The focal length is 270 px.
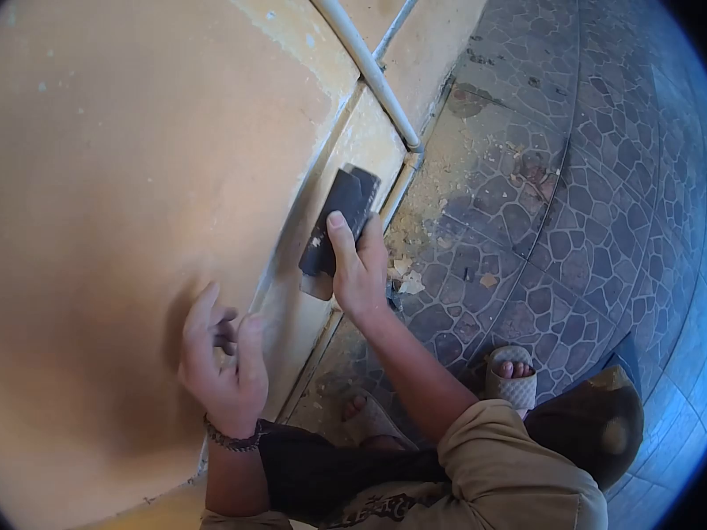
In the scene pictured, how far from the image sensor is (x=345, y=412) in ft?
1.892

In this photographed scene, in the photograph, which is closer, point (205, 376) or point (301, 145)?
point (205, 376)

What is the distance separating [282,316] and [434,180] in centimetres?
39.7

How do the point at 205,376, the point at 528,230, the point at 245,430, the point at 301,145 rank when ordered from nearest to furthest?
1. the point at 205,376
2. the point at 245,430
3. the point at 301,145
4. the point at 528,230

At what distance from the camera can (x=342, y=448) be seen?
39.6 centimetres

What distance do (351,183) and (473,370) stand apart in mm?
461

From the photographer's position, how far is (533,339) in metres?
0.453

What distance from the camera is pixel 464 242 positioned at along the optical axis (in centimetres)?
51.0

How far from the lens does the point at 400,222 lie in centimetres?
55.5

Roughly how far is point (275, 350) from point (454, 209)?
0.434 meters

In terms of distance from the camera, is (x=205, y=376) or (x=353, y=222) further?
(x=353, y=222)

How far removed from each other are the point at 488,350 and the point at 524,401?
14.0 centimetres

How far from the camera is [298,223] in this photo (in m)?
0.330

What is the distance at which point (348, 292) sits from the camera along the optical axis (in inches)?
10.44

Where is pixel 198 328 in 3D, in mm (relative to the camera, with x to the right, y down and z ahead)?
(-113, 48, 172)

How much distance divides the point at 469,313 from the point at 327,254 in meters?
0.357

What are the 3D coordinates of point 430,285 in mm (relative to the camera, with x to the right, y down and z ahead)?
(157, 43, 536)

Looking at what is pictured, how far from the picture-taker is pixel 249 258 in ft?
0.921

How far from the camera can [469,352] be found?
1.660 ft

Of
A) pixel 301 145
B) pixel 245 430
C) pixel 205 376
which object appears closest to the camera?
pixel 205 376

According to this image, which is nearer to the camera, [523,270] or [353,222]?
[353,222]

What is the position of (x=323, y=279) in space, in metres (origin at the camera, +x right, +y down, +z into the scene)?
(-0.032, 0.016, 0.296)

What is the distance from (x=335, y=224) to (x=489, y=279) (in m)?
0.372
